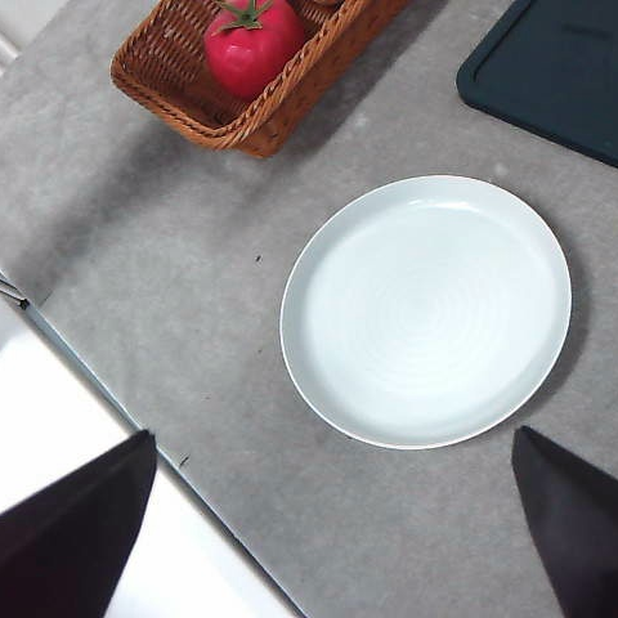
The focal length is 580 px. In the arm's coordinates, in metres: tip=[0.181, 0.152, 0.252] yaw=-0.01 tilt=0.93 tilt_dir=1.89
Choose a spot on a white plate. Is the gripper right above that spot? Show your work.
White plate: pixel (425, 305)
Going straight down, the gripper lands at: (503, 553)
Gap right in the picture ≈ -0.027 m
Gap up in the picture ≈ 0.148 m
Picture right, in the arm's axes = (cos(yaw), sin(yaw)) = (cos(-0.01), sin(-0.01)) = (1.000, -0.010)
Picture up, in the arm's axes = (-sin(yaw), cos(yaw)) = (0.010, 1.000)
Move = gap right × picture right + gap up × picture up = -0.027 × (1.000, -0.010) + 0.148 × (0.010, 1.000) = (-0.026, 0.148) m
Goal = tip + move = (0.181, 0.152) + (-0.026, 0.148) = (0.155, 0.300) m
Distance to move = √((-0.026)² + 0.148²) = 0.150 m
Lined up (within 0.02 m)? 0.150 ≥ 0.02, so no
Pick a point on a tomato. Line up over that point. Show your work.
Tomato: pixel (251, 39)
Going straight down, the gripper lands at: (503, 553)
Gap right in the picture ≈ -0.125 m
Gap up in the picture ≈ 0.354 m
Picture right, in the arm's axes = (cos(yaw), sin(yaw)) = (cos(-0.01), sin(-0.01)) = (1.000, -0.010)
Picture up, in the arm's axes = (-sin(yaw), cos(yaw)) = (0.010, 1.000)
Move = gap right × picture right + gap up × picture up = -0.125 × (1.000, -0.010) + 0.354 × (0.010, 1.000) = (-0.121, 0.355) m
Goal = tip + move = (0.181, 0.152) + (-0.121, 0.355) = (0.060, 0.507) m
Distance to move = √((-0.121)² + 0.355²) = 0.375 m
Lined up before moving (within 0.02 m)? 0.375 ≥ 0.02, so no
